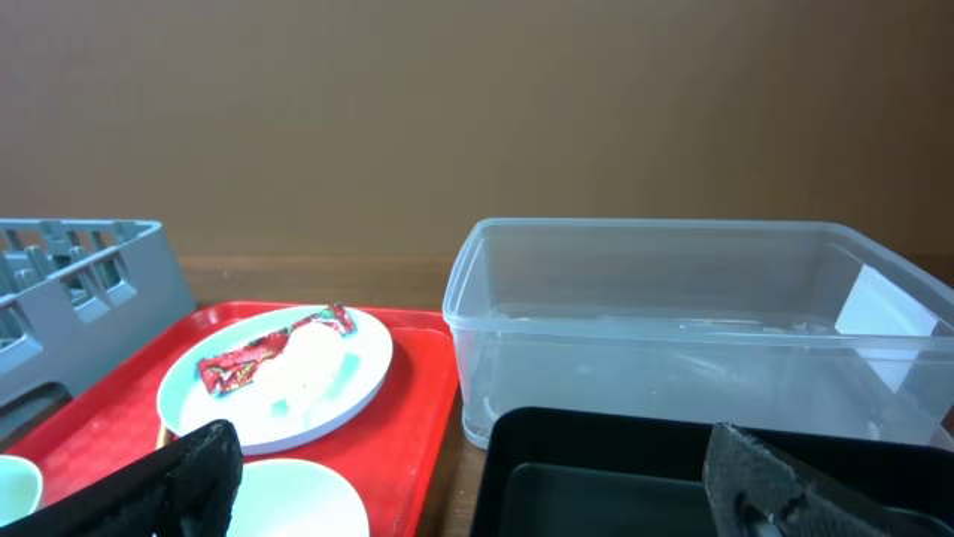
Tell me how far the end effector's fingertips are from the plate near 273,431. The gap from the gripper tips to the plate near 273,431 is around 30.6 cm.
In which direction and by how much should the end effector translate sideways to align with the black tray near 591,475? I need to move sideways to line up with the black tray near 591,475, and the move is 7.5 cm to the right.
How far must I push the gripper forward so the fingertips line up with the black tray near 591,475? Looking down the gripper's axis, the fingertips are behind the black tray near 591,475 by 15.5 cm.
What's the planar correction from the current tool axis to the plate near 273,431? Aligning the claw with the plate near 273,431 in gripper coordinates takes 14.6 cm to the left and 18.4 cm down.
